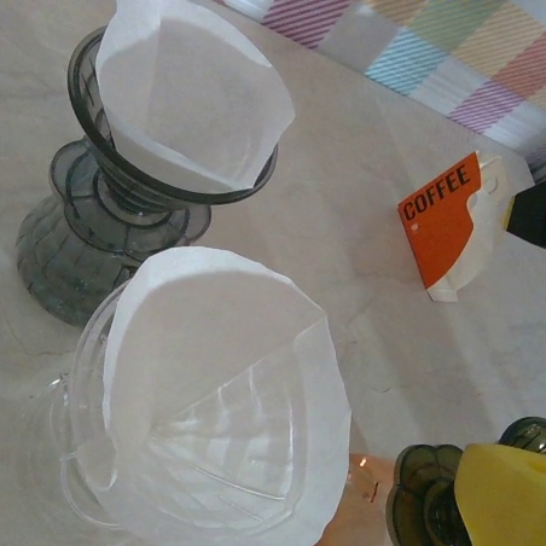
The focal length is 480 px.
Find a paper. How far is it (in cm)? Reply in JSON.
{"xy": [199, 109], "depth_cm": 24.8}
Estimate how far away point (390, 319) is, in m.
0.495
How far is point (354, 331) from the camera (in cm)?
46.2
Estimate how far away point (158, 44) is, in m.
0.232
